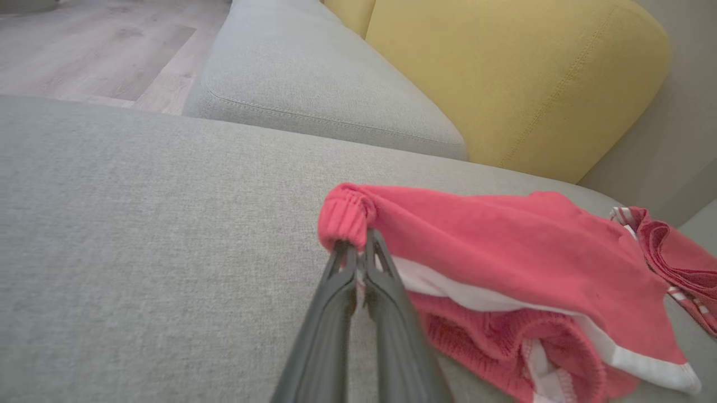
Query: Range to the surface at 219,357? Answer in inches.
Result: 4.6 in.
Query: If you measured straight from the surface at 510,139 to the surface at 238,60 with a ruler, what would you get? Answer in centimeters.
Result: 55.6 cm.
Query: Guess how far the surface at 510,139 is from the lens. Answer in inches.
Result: 22.7 in.
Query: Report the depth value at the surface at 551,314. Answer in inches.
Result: 5.2 in.
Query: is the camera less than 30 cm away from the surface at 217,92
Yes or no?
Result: No.
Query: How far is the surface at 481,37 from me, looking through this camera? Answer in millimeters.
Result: 650 mm.
